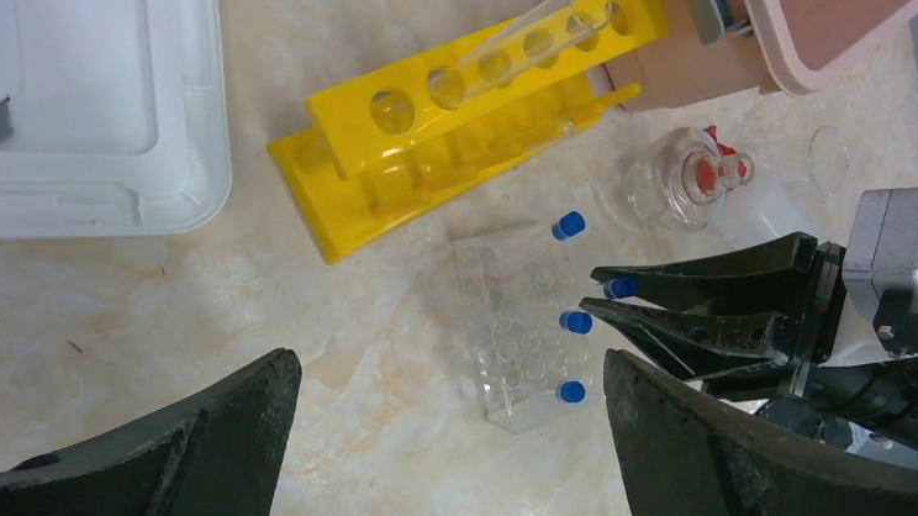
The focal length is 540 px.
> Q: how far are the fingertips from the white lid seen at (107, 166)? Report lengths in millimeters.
224
